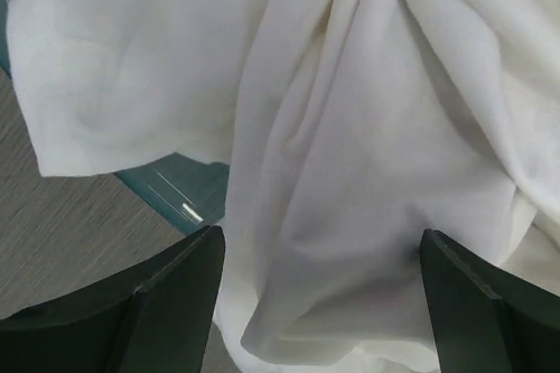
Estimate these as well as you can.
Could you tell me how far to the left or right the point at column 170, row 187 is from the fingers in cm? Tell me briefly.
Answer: 9.0 cm to the left.
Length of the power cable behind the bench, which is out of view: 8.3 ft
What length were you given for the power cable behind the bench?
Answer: 8.3 ft
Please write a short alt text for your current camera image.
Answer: White cloth draped over a teal object, seen between dark gripper fingers.
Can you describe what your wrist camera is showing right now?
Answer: Crumpled white fabric fills most of the view, partly covering something teal on a grey-brown surface, with two dark gripper fingers at the bottom corners.
